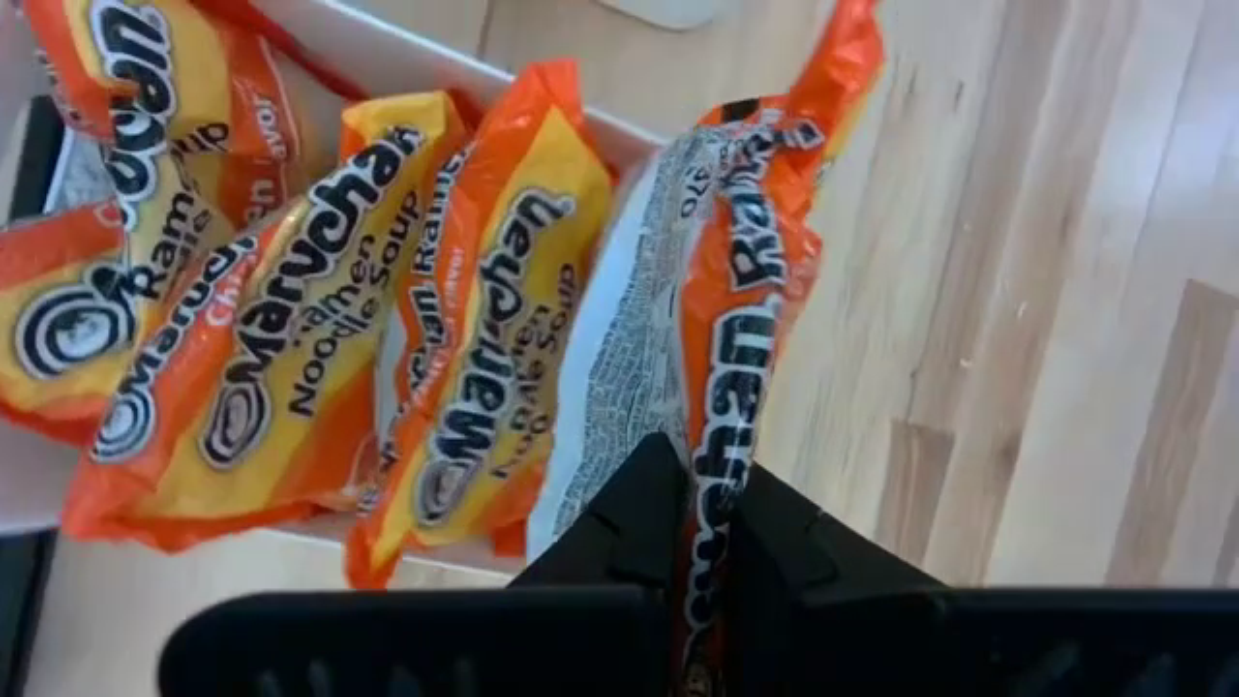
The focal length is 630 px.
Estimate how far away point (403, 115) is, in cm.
15.3
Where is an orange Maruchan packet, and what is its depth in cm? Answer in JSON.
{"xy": [488, 297], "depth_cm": 15.4}
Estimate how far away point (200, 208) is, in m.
0.14
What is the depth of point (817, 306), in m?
0.28
